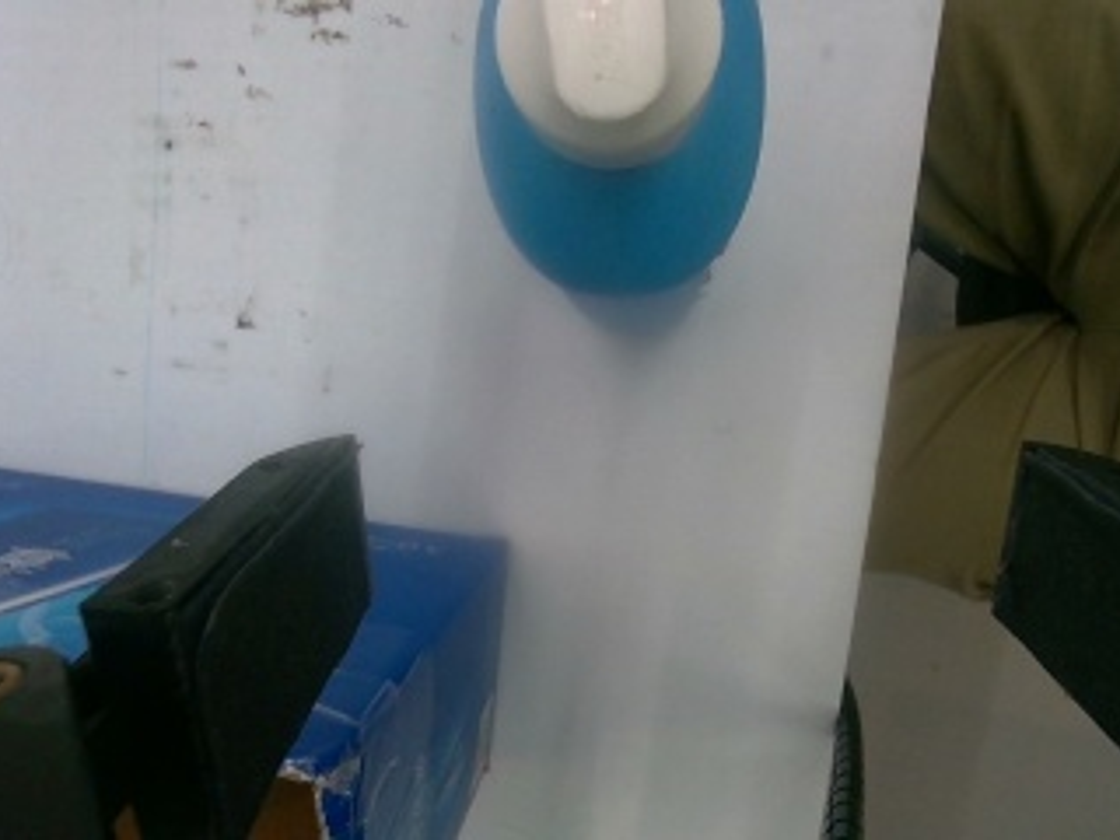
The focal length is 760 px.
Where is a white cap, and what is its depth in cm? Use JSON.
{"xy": [607, 61], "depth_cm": 9.7}
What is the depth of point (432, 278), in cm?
30.0
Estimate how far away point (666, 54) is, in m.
0.101
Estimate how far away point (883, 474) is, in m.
0.430
